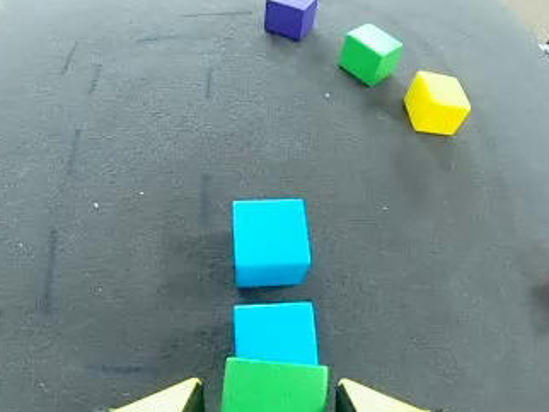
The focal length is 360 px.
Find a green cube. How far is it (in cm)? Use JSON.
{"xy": [273, 402], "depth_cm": 9.2}
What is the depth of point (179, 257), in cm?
17.2
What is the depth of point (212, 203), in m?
0.184
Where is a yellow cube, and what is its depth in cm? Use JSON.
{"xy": [435, 101], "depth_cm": 18.8}
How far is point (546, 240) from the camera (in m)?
0.193
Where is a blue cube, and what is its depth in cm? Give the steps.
Location: (273, 257)
Opposite edges: (270, 199), (273, 284)
Size in the image = √((273 - 270)² + (284 - 199)²) = 85 px
Physical size ≈ 3.7 cm
Depth = focal length × physical size / size in the image = 360 × 3.7 / 85 = 15.7 cm
